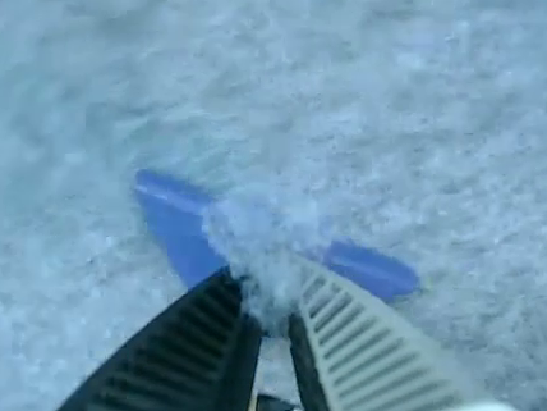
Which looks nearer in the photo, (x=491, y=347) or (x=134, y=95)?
(x=134, y=95)

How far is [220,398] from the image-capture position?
9.3 centimetres

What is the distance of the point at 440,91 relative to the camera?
4.29 inches

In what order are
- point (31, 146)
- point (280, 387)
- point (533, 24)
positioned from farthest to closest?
point (280, 387) > point (31, 146) > point (533, 24)

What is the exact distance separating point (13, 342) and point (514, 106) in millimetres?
134

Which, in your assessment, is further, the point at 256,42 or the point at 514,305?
the point at 514,305

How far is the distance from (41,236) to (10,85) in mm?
36

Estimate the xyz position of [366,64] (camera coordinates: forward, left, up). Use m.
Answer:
(0.108, -0.018, 0.027)

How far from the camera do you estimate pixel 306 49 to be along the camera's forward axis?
0.108 meters

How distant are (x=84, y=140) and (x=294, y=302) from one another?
5.5cm

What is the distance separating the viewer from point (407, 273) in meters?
0.131

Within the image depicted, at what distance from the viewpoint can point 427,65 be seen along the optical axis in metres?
0.107

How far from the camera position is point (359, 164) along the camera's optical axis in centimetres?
11.9

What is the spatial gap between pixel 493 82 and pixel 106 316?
105 millimetres

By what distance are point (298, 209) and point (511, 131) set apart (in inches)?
1.85

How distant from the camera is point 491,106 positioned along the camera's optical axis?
109 millimetres

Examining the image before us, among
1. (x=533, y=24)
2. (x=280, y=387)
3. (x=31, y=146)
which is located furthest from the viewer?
(x=280, y=387)

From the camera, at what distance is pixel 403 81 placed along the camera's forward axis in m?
0.109

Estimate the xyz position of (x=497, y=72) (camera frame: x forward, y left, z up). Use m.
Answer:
(0.106, -0.042, 0.025)

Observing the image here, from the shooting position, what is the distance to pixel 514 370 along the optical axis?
14.4 centimetres

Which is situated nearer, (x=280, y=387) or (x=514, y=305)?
(x=514, y=305)

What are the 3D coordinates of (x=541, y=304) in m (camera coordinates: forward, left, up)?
(0.133, -0.062, -0.023)
